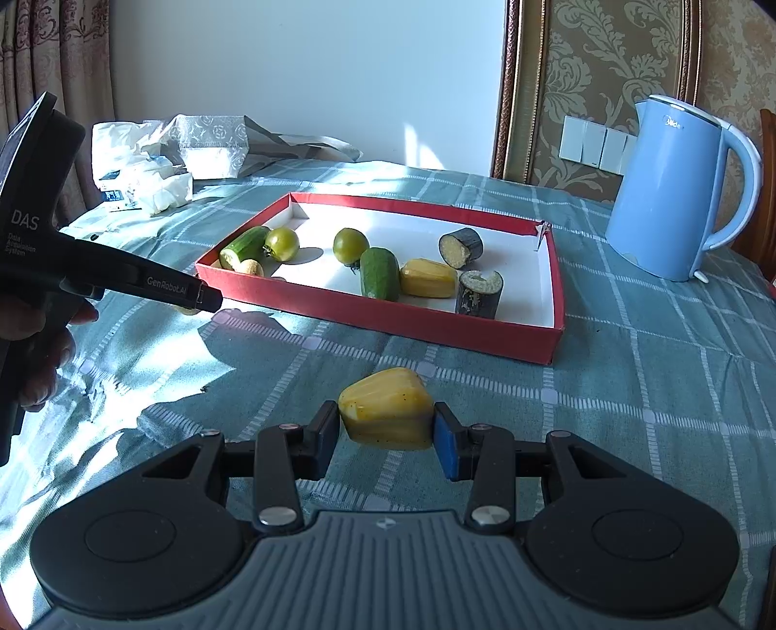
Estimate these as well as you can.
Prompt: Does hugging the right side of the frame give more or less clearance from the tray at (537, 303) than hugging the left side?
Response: less

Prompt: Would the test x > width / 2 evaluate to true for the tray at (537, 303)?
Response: yes

